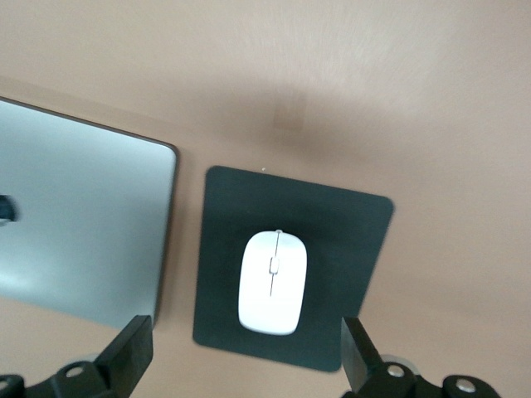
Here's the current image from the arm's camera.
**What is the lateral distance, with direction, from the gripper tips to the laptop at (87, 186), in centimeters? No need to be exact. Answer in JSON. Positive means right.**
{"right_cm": -15}

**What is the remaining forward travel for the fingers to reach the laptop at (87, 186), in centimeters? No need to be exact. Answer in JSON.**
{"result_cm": 13}

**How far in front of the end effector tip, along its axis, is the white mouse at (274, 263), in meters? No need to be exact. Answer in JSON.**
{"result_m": 0.13}

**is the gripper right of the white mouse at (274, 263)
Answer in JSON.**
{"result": false}

